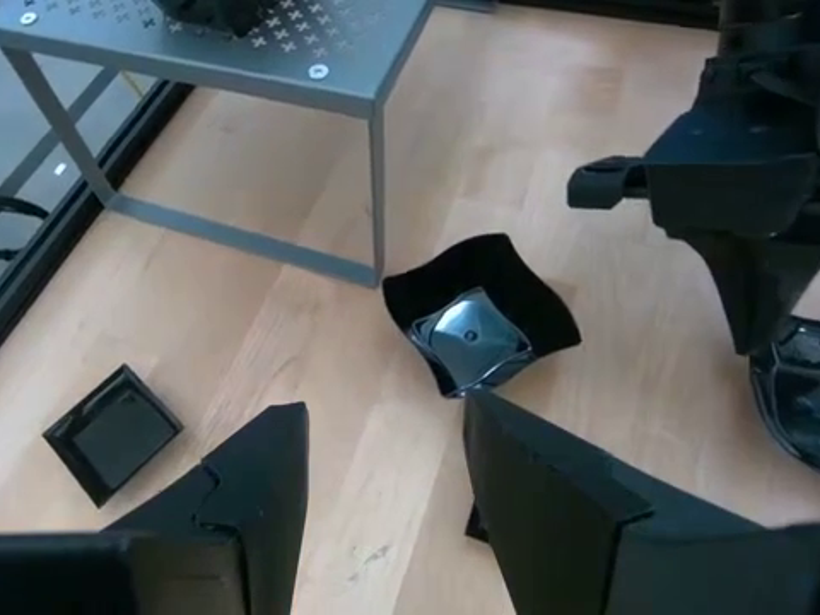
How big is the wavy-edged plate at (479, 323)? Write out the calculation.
Real span: about 8.5 cm
Opposite edges: (448, 248), (512, 377)
Span in the image = sqrt((512 - 448)^2 + (377 - 248)^2) = 144 px
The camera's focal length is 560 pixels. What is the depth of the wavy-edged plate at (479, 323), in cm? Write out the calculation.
Distance = focal length * real span / span in the image = 560 * 8.5 / 144 = 33.1 cm
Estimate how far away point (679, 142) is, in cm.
21.4
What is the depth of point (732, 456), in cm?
29.1
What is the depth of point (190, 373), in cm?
35.1
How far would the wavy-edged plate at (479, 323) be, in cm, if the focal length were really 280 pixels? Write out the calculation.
Distance = focal length * real span / span in the image = 280 * 8.5 / 144 = 16.5 cm
